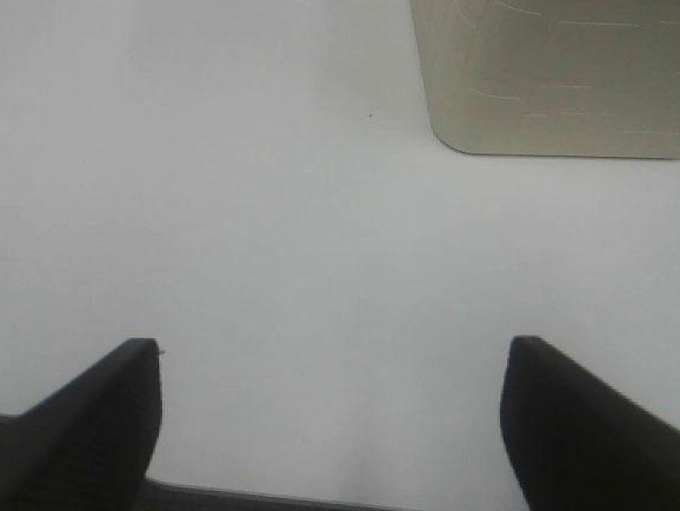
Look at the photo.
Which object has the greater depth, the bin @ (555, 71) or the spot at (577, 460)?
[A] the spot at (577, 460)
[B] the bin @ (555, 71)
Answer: B
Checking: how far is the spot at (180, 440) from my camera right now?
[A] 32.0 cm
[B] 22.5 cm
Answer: A
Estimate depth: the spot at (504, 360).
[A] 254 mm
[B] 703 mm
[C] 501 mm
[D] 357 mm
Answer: D
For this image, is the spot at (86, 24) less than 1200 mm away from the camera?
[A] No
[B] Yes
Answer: B
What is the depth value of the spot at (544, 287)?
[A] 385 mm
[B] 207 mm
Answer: A
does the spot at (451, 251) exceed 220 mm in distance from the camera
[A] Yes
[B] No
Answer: A
